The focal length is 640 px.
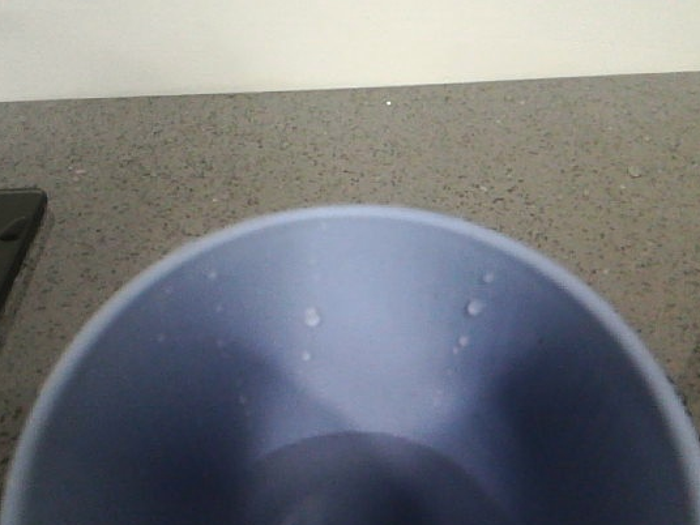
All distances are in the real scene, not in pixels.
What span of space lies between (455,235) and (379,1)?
278mm

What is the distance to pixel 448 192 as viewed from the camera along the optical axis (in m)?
0.312

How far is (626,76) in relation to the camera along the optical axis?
1.342 feet

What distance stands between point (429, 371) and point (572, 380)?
0.038m

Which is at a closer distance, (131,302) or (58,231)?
(131,302)

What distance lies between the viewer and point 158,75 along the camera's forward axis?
1.206 ft

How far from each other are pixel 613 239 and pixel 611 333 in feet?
0.702

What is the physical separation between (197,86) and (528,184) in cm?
19.6

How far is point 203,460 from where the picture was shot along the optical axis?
0.367 ft

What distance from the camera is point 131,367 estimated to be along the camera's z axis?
0.095m

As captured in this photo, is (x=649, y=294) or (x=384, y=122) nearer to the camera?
(x=649, y=294)

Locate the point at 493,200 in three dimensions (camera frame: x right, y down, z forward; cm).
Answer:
(6.8, -3.0, 30.8)

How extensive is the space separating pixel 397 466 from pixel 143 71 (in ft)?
1.005

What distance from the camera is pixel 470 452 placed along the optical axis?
0.405 ft

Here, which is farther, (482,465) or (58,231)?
(58,231)

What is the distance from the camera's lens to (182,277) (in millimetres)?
103

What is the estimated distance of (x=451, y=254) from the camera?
0.121 meters

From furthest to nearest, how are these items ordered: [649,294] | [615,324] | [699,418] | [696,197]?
[696,197] > [649,294] > [699,418] > [615,324]

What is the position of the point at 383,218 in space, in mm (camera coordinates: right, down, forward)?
(6, -8, 119)

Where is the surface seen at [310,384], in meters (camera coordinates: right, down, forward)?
(-0.008, 0.025, 0.132)

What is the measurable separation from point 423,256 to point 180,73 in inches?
11.40

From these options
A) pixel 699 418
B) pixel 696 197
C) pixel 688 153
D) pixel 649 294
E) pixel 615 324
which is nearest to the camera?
pixel 615 324

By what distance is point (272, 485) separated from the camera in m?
0.126
